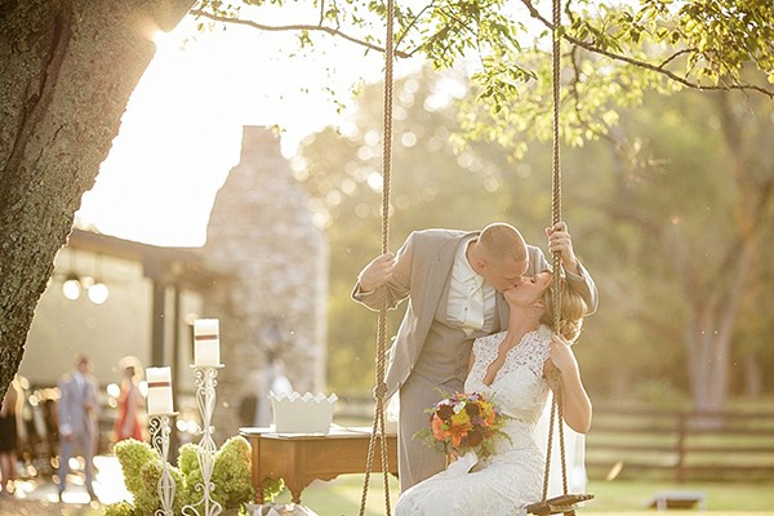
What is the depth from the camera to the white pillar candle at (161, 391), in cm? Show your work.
Edge pixels: (158, 366), (160, 416)
Physical size across the line of sight ≈ 24.3 cm
Size in pixels = √((160 - 158)² + (416 - 366)²) = 50 px
Focal length ≈ 2170 px
Distance = focal length · physical size / size in pixels = 2170 · 24.3 / 50 = 1054.6 cm
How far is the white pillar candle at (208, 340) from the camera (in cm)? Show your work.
Edge pixels: (206, 318), (207, 367)
Physical size across the line of sight ≈ 24.0 cm
Size in pixels = √((207 - 206)² + (367 - 318)²) = 49 px
Distance = focal length · physical size / size in pixels = 2170 · 24.0 / 49 = 1062.9 cm
